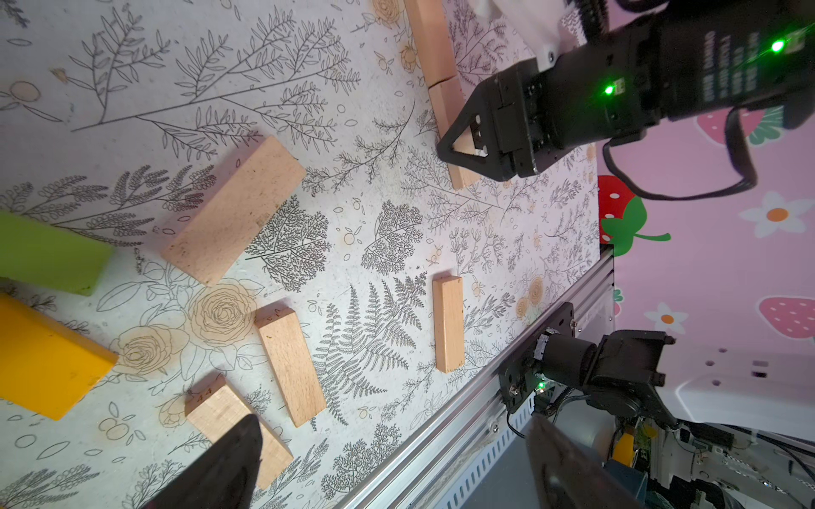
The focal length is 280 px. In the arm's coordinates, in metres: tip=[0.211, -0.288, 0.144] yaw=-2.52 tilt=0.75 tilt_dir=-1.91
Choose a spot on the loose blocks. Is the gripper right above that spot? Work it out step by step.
Loose blocks: pixel (291, 366)
Where the gripper would land: (288, 335)
Error right in the image ≈ 0.001 m
Error up in the image ≈ -0.021 m
Image right, in the arm's axes = (cos(yaw), sin(yaw)) = (cos(-2.52), sin(-2.52)) = (-0.813, -0.582)
Image up, in the arm's axes = (-sin(yaw), cos(yaw)) = (0.582, -0.813)
Move = error right · image right + error up · image up = 0.001 · (-0.813, -0.582) + (-0.021) · (0.582, -0.813) = (-0.013, 0.016) m
New position = tip + move = (0.211, -0.288) + (-0.013, 0.016) = (0.198, -0.272) m
Distance to move = √((-0.013)² + 0.016²) = 0.021 m
Lined up (within 0.02 m)? 0.021 ≥ 0.02, so no
